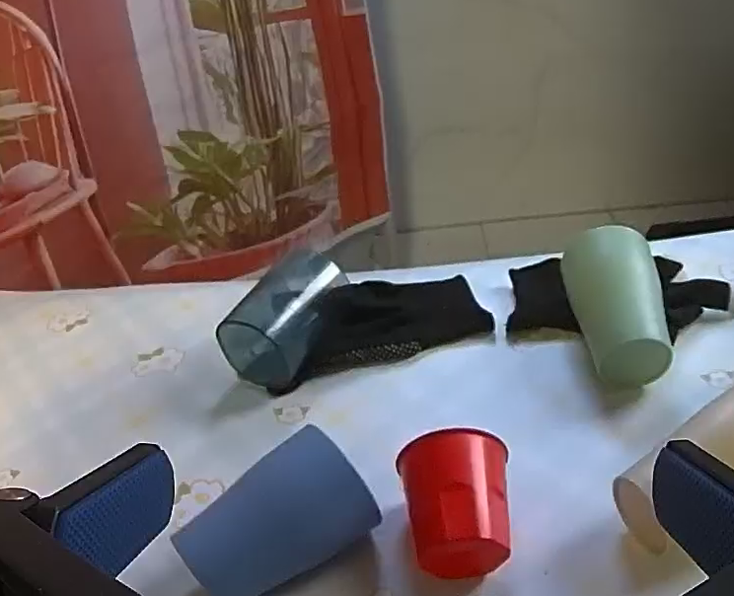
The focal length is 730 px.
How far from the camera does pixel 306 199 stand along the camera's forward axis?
1218 mm

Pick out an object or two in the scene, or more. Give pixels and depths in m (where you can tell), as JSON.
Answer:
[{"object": "clear dark cup", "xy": [282, 316]}, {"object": "cream cup", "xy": [726, 458]}, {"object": "green cup", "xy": [623, 302], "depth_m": 0.473}, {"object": "red cup", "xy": [457, 505], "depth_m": 0.367}, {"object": "floral table", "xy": [547, 572], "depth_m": 0.377}, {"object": "blue cup", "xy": [277, 520], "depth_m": 0.369}]

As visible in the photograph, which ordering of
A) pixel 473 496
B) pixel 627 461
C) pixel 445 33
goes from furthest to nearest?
1. pixel 445 33
2. pixel 627 461
3. pixel 473 496

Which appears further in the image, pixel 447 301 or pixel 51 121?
pixel 51 121

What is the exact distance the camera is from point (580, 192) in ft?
5.09

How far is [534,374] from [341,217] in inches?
31.59

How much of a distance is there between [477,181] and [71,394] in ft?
3.71

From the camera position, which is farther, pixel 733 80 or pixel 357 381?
pixel 733 80

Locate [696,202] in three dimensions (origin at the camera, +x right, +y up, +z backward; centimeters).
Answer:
(74.2, 21.3, -154.3)

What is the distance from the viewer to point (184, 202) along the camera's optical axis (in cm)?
111.7

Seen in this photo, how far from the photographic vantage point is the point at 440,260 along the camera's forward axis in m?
1.55

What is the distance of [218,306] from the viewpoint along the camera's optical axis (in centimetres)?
63.7

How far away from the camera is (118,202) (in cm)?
106.0

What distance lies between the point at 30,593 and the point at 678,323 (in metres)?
0.52

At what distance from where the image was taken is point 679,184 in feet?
5.00

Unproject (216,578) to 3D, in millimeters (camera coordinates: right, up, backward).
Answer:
(-79, -145, -358)

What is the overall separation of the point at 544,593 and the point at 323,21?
950mm

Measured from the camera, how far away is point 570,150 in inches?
58.98
